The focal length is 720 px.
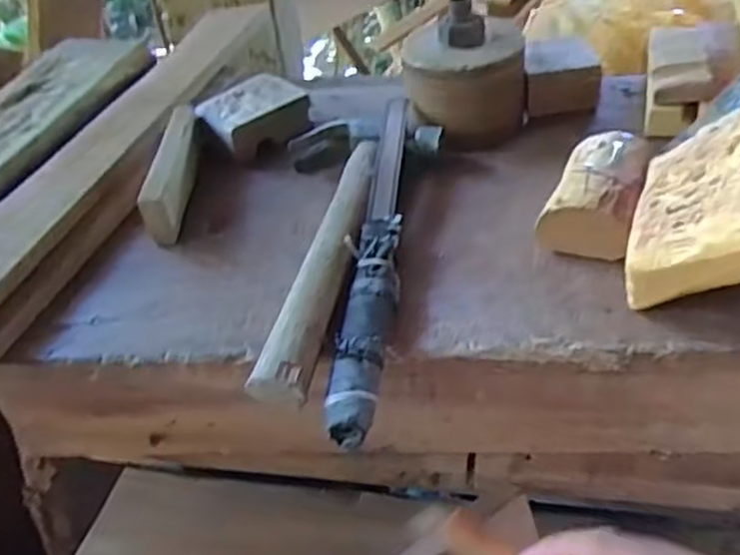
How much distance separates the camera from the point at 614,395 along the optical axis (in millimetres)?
446

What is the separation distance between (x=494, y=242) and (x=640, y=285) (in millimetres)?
117

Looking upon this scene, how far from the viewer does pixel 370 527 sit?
565 mm

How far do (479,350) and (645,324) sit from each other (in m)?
0.10

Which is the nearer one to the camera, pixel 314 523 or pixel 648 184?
pixel 648 184

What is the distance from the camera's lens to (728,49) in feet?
2.00

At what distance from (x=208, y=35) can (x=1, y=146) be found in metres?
0.25

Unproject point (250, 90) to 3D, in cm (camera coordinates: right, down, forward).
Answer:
(-10.5, -16.4, 63.4)

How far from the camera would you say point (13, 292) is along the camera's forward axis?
47.2 cm

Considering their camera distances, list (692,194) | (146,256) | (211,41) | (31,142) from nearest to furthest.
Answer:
(692,194) → (146,256) → (31,142) → (211,41)

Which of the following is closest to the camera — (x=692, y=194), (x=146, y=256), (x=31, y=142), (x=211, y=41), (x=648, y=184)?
(x=692, y=194)

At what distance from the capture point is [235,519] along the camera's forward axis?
520 millimetres

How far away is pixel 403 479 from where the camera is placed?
494 millimetres

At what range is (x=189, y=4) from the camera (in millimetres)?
883

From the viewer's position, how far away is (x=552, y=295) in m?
0.45

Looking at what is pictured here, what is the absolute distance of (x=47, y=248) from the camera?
19.98 inches

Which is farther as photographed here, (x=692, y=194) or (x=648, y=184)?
(x=648, y=184)

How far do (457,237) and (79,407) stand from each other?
290mm

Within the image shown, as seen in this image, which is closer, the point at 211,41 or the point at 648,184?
the point at 648,184

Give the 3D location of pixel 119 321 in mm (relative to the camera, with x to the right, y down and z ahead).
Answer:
(-169, 30, 488)

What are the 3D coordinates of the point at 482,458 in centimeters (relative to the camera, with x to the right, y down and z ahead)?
(7.6, 12.2, 48.8)

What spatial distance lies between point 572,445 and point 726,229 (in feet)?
0.60

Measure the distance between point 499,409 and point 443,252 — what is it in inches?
4.54
